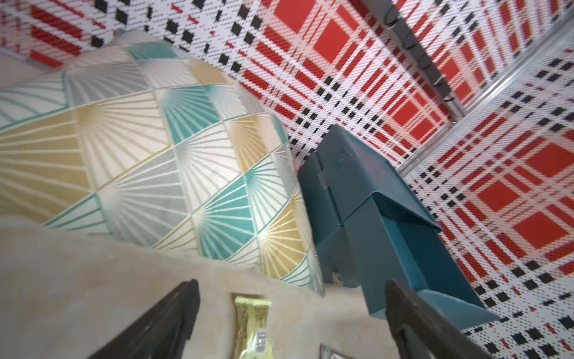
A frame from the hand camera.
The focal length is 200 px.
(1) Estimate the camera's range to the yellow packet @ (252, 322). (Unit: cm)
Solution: about 26.0 centimeters
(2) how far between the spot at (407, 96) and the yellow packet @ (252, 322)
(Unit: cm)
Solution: about 71.1 centimeters
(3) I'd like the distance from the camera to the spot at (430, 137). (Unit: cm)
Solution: about 78.4 centimeters
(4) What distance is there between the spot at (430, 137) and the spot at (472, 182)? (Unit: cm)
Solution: about 20.7 centimeters
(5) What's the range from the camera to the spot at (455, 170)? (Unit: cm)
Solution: about 71.6 centimeters
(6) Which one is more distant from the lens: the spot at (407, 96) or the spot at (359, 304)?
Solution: the spot at (407, 96)
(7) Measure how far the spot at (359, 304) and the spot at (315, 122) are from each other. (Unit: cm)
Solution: about 48.0 centimeters
